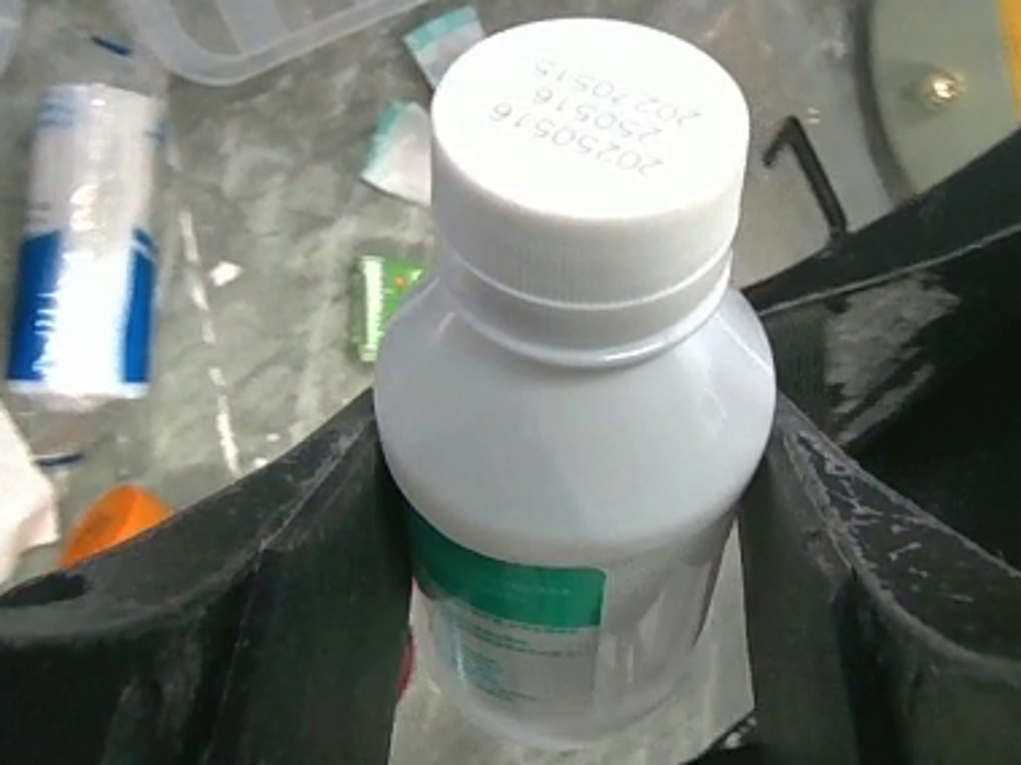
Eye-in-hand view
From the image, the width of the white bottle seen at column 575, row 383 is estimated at 43 millimeters.
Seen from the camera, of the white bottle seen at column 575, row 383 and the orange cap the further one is the orange cap.
